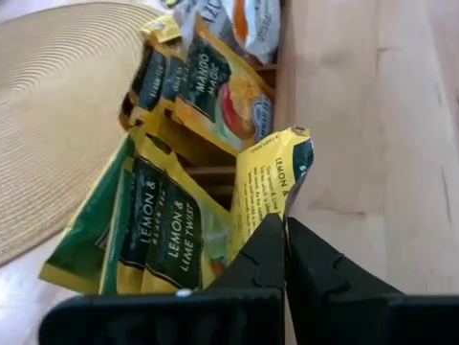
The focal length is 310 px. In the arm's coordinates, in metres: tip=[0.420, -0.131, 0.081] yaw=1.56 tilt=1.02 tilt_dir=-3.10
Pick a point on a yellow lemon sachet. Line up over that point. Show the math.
Yellow lemon sachet: pixel (273, 187)
Going straight down, the gripper lands at: (288, 292)
Offset right in the picture ≈ -0.004 m
Offset up in the picture ≈ 0.017 m
Picture right, in the arm's axes = (cos(yaw), sin(yaw)) = (cos(1.56), sin(1.56)) = (0.011, 1.000)
Picture up, in the arm's axes = (-sin(yaw), cos(yaw)) = (-1.000, 0.011)
Move = offset right * picture right + offset up * picture up = -0.004 * (0.011, 1.000) + 0.017 * (-1.000, 0.011) = (-0.017, -0.004) m
Goal = tip + move = (0.420, -0.131) + (-0.017, -0.004) = (0.403, -0.135) m
Distance to move = sqrt((-0.017)^2 + (-0.004)^2) = 0.017 m
Lined up before moving (within 0.02 m)? 0.017 < 0.02, so yes
